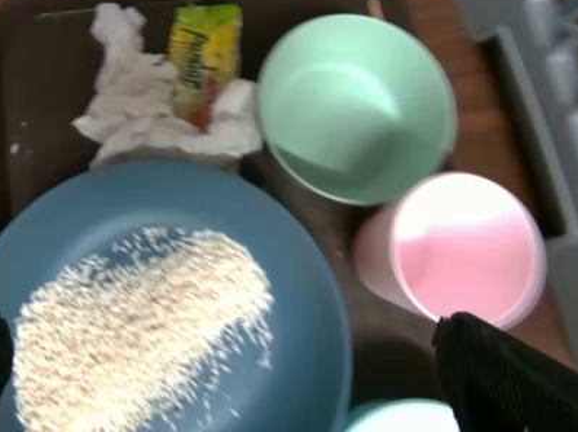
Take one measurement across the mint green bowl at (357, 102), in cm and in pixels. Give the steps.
Actual size ≈ 11.3 cm
Edge pixels: (290, 173), (419, 43)
Size in the image = √((419 - 290)² + (173 - 43)²) = 183 px
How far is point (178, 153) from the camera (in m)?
0.283
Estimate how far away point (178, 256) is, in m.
0.295
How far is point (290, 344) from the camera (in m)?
0.281
